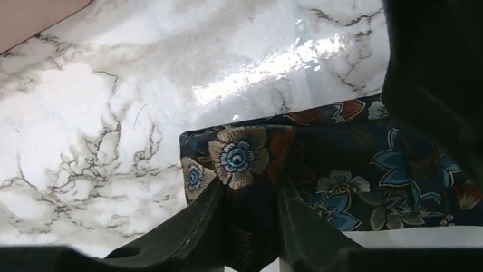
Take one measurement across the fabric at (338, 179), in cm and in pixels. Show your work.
Physical size ≈ 6.1 cm
Edges: (324, 106), (348, 230)
Size in pixels = √((348 - 324)² + (230 - 106)²) = 126 px
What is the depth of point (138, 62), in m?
0.198
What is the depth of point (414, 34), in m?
0.075
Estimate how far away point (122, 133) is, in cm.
21.1
